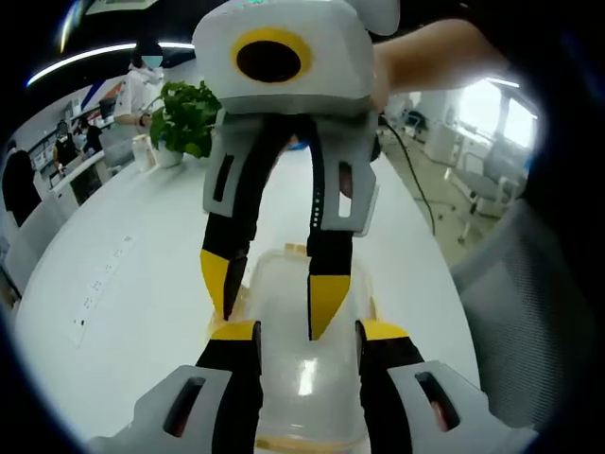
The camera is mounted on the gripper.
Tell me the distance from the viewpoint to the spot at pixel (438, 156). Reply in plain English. 2.59m or so.
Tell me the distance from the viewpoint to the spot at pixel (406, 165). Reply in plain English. 2.35m or so.
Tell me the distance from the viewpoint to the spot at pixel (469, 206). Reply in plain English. 1.75m or so.
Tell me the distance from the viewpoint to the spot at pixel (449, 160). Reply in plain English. 2.52m or so.
